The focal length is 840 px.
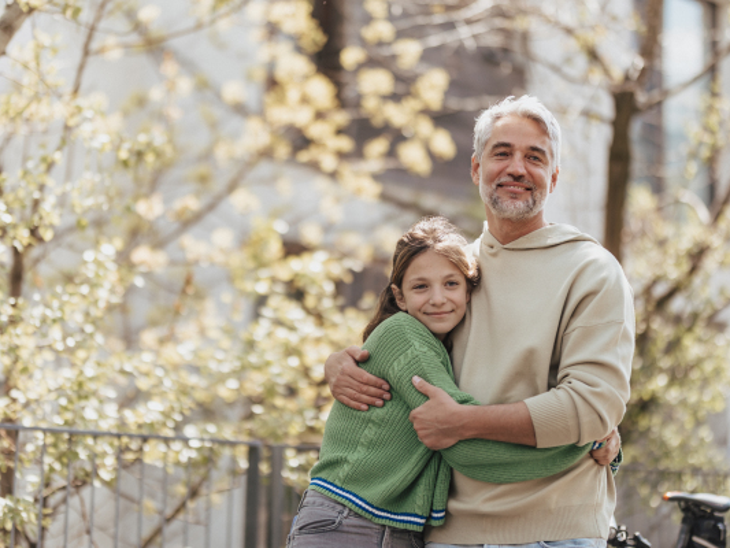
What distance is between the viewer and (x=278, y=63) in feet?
25.1

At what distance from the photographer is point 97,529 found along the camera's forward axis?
541cm

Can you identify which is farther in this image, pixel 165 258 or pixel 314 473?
pixel 165 258

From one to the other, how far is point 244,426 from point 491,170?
3708mm

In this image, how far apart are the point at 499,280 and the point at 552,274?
0.60 ft

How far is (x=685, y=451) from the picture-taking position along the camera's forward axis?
22.9 ft

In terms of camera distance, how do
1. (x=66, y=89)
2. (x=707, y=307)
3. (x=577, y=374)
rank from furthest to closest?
(x=707, y=307) > (x=66, y=89) > (x=577, y=374)

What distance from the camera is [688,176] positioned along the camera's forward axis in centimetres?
684

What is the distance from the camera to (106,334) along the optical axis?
6.82 meters

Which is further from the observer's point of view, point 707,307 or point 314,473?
point 707,307

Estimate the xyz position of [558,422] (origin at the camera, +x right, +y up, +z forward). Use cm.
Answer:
(50, -39, 217)

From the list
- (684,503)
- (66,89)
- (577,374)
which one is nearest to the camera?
(577,374)

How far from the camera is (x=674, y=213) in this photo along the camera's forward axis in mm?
9977

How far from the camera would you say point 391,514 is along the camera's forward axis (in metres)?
2.34

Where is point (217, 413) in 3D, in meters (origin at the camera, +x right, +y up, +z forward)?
(-1.23, -1.15, 6.95)

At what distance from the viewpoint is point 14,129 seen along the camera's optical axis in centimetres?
494

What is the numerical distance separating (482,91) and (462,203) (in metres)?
1.41

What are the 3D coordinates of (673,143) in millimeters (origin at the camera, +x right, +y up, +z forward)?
(3999, 1698, 10851)

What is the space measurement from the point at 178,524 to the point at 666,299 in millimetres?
4262

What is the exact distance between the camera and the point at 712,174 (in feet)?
27.2

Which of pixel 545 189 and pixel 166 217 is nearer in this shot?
pixel 545 189

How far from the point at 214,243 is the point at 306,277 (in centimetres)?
169

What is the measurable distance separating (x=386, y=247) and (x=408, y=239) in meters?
5.56
